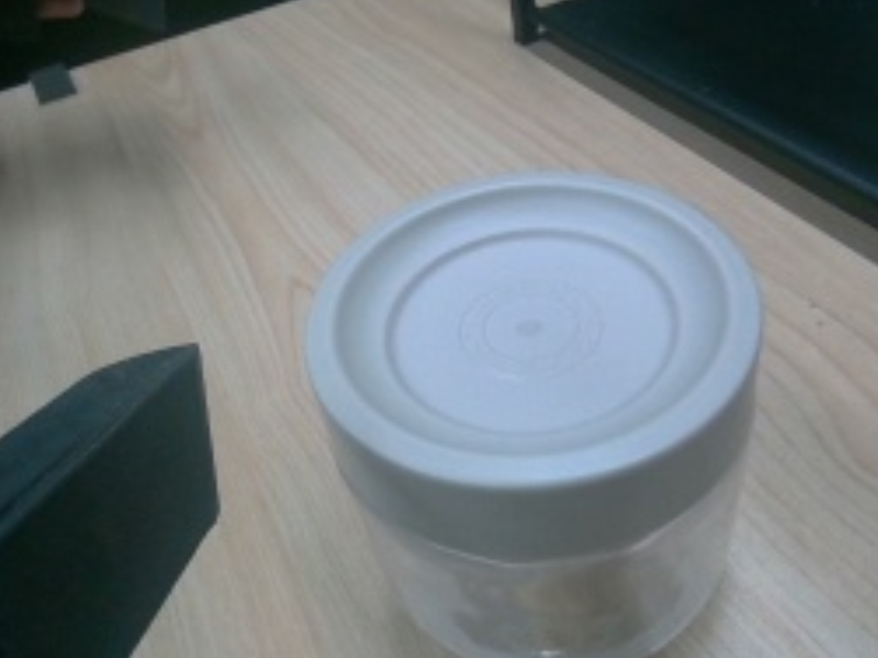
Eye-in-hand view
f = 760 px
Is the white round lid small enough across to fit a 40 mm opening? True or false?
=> false
